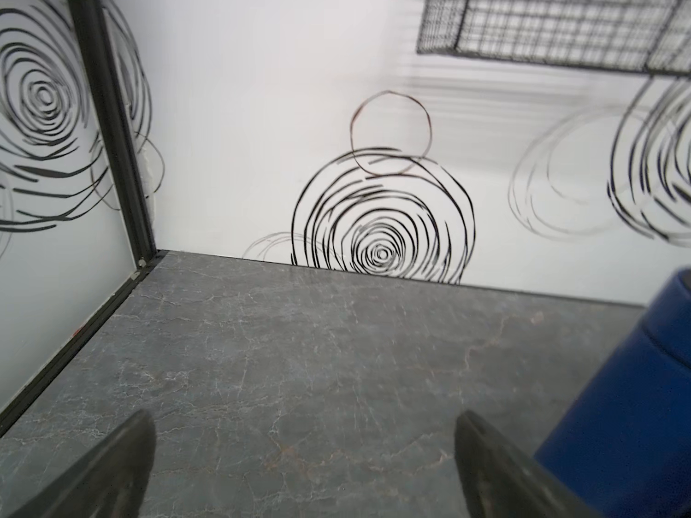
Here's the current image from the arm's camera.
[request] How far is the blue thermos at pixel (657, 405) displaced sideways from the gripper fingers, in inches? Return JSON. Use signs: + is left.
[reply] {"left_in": -7}
